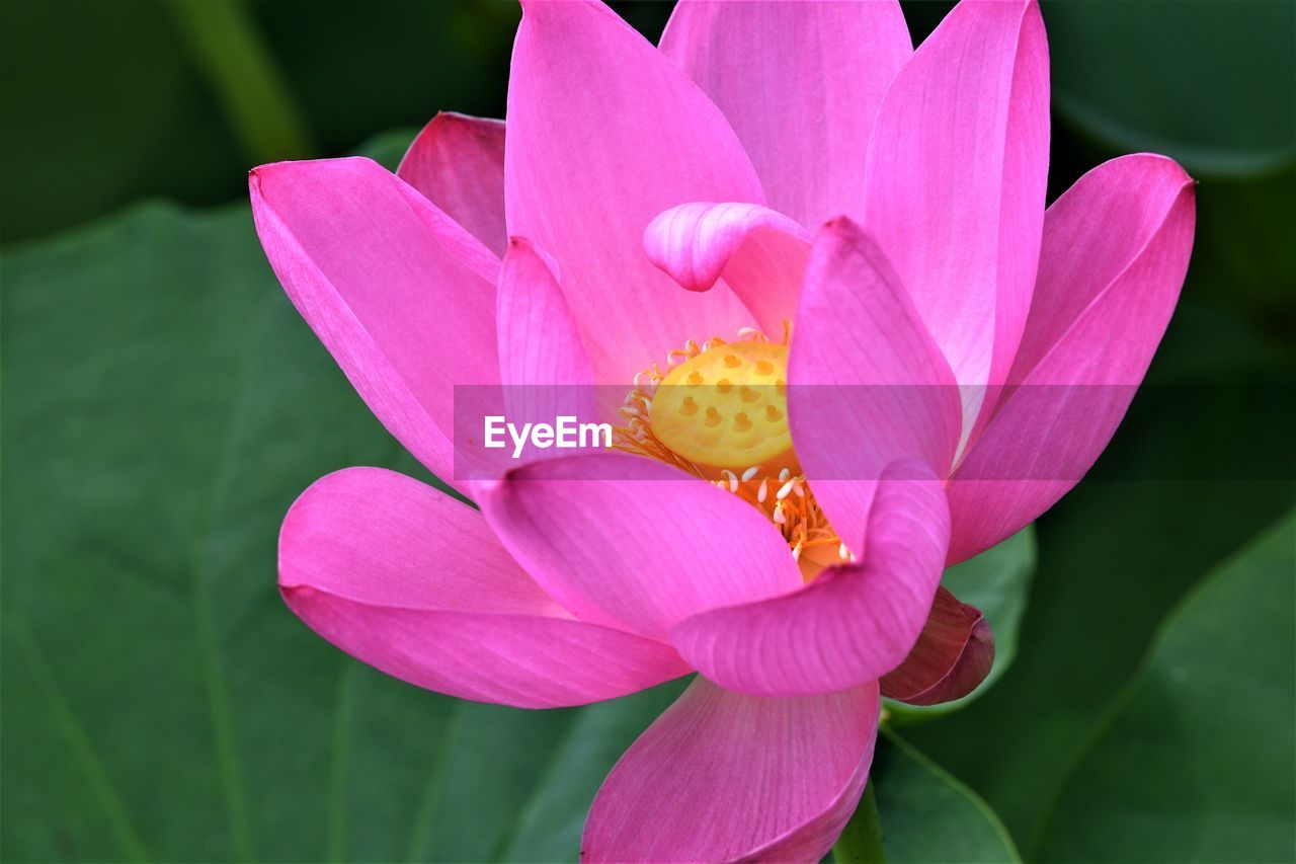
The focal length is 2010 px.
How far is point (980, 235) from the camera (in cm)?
40.1
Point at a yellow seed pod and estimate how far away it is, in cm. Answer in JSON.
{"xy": [726, 406], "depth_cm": 41.4}
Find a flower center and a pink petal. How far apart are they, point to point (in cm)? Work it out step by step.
Flower center: pixel (732, 435), depth: about 41.4 cm
Pink petal: pixel (446, 601), depth: about 39.0 cm
Difference across the image: about 6.5 cm
Depth difference = 41.4 - 39.0 = 2.4 cm
Total distance = sqrt(difference across the image^2 + depth difference^2) = sqrt(6.5^2 + 2.4^2) = 6.9 cm
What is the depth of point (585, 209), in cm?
42.6
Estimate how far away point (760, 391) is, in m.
0.416
